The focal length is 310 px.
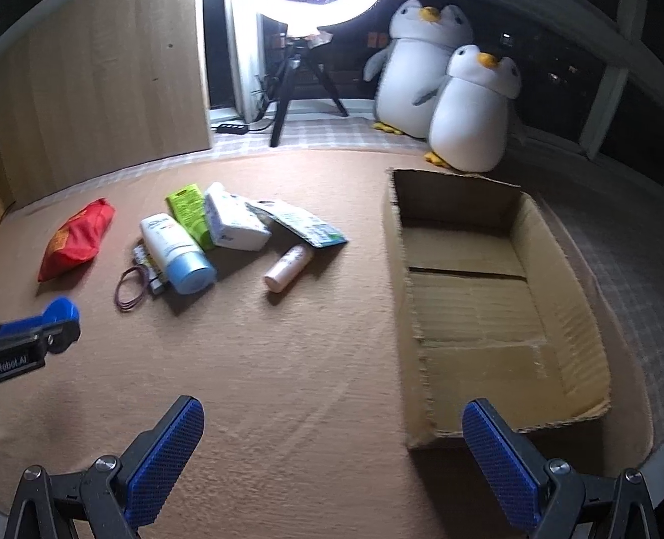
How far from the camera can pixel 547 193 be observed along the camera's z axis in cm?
43.5

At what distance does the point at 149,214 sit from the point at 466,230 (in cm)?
40.4

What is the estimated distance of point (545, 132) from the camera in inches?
24.52

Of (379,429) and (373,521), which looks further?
(379,429)

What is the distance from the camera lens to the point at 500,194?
312 millimetres

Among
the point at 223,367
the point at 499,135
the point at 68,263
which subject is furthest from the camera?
the point at 499,135

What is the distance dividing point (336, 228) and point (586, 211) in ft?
1.57

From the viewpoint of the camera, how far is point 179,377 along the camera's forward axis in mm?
221

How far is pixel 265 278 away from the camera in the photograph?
270 millimetres

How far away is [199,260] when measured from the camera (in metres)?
0.27

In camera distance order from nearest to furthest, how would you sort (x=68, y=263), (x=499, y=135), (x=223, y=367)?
1. (x=223, y=367)
2. (x=68, y=263)
3. (x=499, y=135)

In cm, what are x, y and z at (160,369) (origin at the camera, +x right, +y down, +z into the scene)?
(-14.8, 8.2, 22.5)

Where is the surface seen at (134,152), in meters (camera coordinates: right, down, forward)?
(-0.360, -0.230, 0.456)

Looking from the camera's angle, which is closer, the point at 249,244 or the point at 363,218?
the point at 249,244

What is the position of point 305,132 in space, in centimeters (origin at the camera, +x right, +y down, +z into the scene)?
(-4.6, -25.0, 51.7)

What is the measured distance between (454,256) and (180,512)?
340mm

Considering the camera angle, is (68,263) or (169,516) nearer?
(169,516)

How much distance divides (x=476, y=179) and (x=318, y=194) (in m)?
0.19

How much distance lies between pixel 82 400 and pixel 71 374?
0.04 metres

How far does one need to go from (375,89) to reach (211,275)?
1.672 ft

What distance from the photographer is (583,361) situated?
7.47 inches

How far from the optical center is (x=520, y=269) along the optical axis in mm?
298

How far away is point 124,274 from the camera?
289 mm
